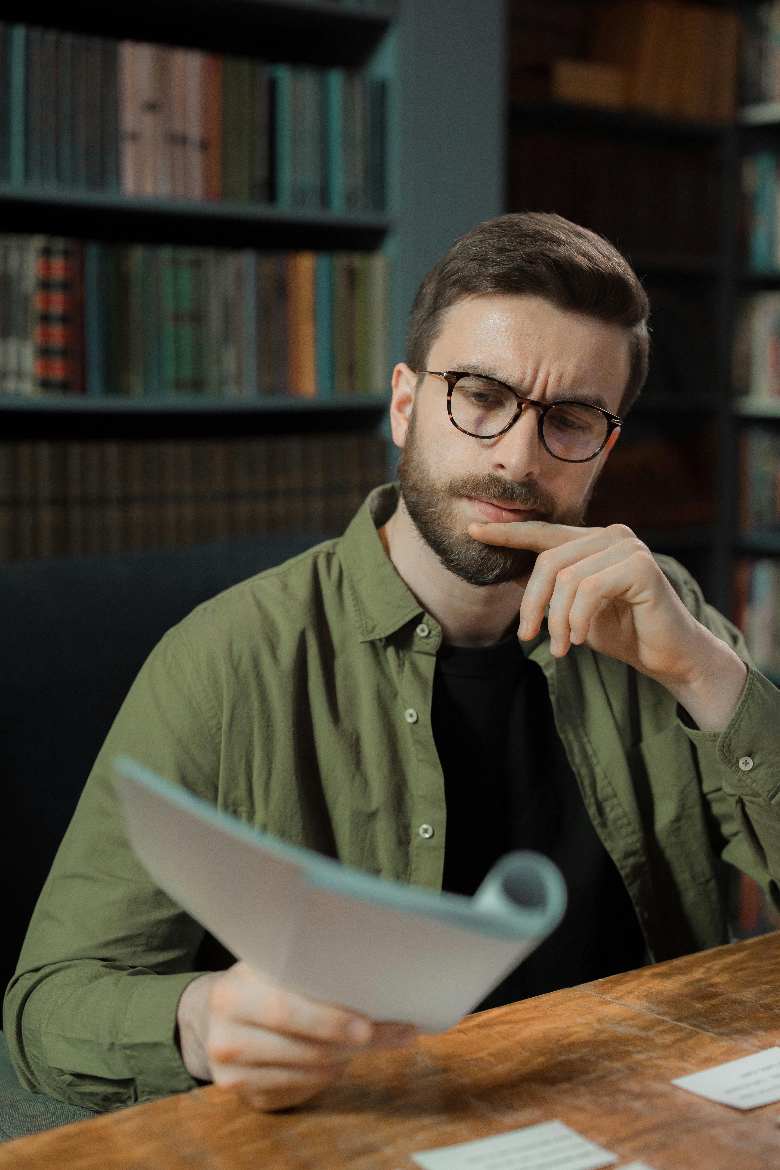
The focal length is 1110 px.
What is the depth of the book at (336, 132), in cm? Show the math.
Opposite edges: (334, 70), (335, 210)
Real size ≈ 30.1 cm
Apparent size = √((335 - 334)² + (210 - 70)²) = 140 px
Depth = focal length × real size / apparent size = 1110 × 30.1 / 140 = 238.7 cm
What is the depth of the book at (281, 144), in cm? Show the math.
Opposite edges: (281, 65), (285, 206)
Real size ≈ 29.5 cm
Apparent size = √((285 - 281)² + (206 - 65)²) = 141 px
Depth = focal length × real size / apparent size = 1110 × 29.5 / 141 = 232.2 cm
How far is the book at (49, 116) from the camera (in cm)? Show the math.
Opposite edges: (48, 32), (48, 183)
Real size ≈ 28.1 cm
Apparent size = 183 - 32 = 151 px
Depth = focal length × real size / apparent size = 1110 × 28.1 / 151 = 206.6 cm
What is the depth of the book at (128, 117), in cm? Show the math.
Opposite edges: (128, 42), (128, 194)
Real size ≈ 29.5 cm
Apparent size = 194 - 42 = 152 px
Depth = focal length × real size / apparent size = 1110 × 29.5 / 152 = 215.4 cm
